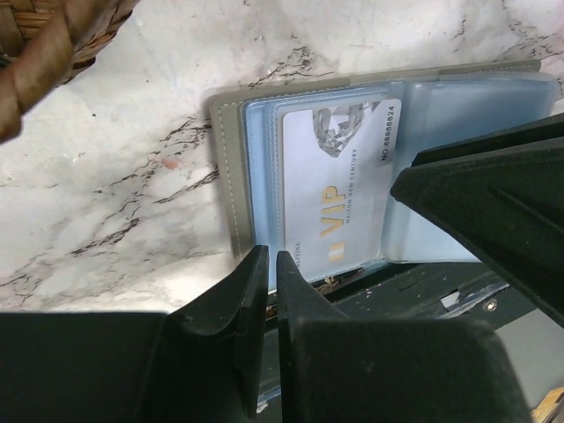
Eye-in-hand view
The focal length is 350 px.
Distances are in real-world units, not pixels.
Report the point-to-point distance between the point at x=524, y=345 and the point at x=272, y=327. No need to be exact.

About 0.30 m.

Judge whether the point at x=227, y=400 lies more than 0.09 m away from the camera.

No.

What's farther from the viewpoint: the point at x=524, y=345 or the point at x=272, y=327?

The point at x=524, y=345.

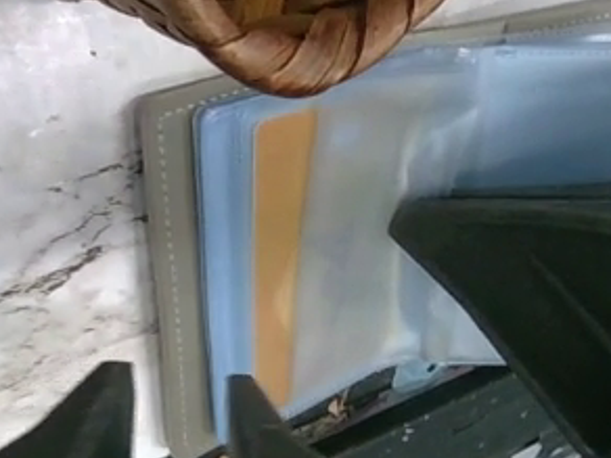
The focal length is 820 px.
Report the point-to-point distance between the point at x=350, y=216 and the point at x=379, y=354. No need to be exact.

About 0.06 m.

Judge whether the point at x=170, y=111 lies more than 0.14 m away from the camera.

Yes.

What's farther from the viewpoint: the point at x=406, y=329 or the point at x=49, y=157?

The point at x=406, y=329.

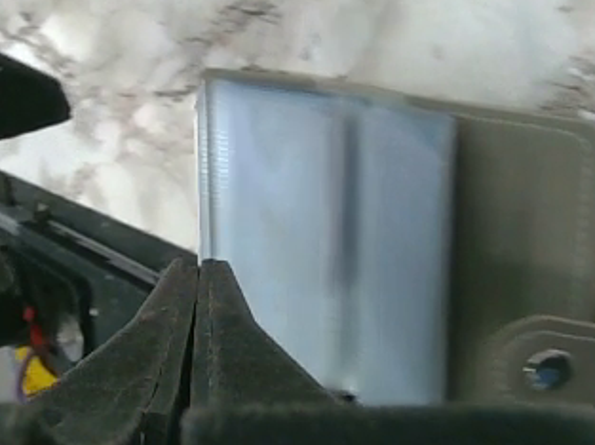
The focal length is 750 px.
Report the point-to-point distance between the point at x=192, y=50 and the point at x=335, y=259. No need to be exact.

About 0.11 m.

Judge whether the point at x=335, y=259 lies more than 0.5 m away from the camera.

No.

What's farther from the viewpoint: the point at x=552, y=244 or the point at x=192, y=50?

The point at x=192, y=50.

